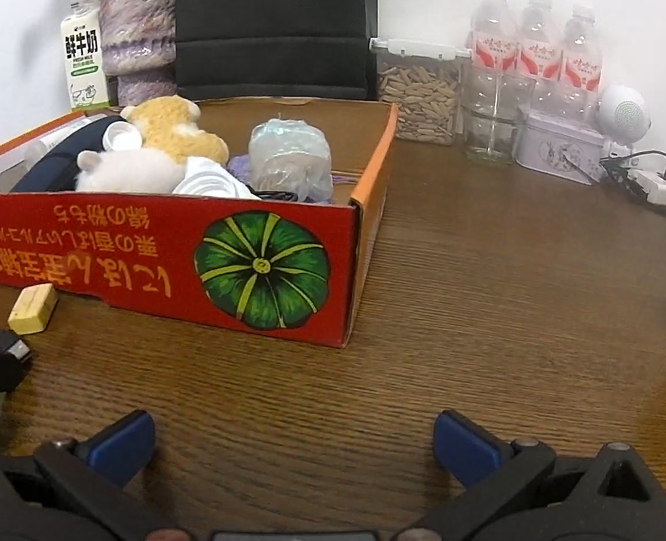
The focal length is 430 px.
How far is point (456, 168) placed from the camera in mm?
427

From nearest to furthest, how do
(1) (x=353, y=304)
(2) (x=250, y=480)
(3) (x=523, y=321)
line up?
1. (2) (x=250, y=480)
2. (1) (x=353, y=304)
3. (3) (x=523, y=321)

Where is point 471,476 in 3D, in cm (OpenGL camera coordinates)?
(3.8, -5.4, -10.1)

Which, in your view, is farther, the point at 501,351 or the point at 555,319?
the point at 555,319

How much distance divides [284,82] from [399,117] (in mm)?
146

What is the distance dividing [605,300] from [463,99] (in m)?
0.314

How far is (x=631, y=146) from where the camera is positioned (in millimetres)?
475

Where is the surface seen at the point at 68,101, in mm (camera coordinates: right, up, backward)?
(-506, 350, -677)

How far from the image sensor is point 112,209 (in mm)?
170

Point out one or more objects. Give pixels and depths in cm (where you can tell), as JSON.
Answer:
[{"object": "block", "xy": [33, 308], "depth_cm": 18.9}, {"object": "cable plug", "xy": [13, 346]}]

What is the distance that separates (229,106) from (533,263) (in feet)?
0.935

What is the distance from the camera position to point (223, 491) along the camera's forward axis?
0.425 ft

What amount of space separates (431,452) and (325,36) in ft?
1.506

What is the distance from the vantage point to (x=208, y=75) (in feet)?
1.655

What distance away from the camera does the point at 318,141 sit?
0.290 metres

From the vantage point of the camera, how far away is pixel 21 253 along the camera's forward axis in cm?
19.9

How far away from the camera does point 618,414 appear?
0.161 metres

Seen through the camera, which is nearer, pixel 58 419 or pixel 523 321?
pixel 58 419
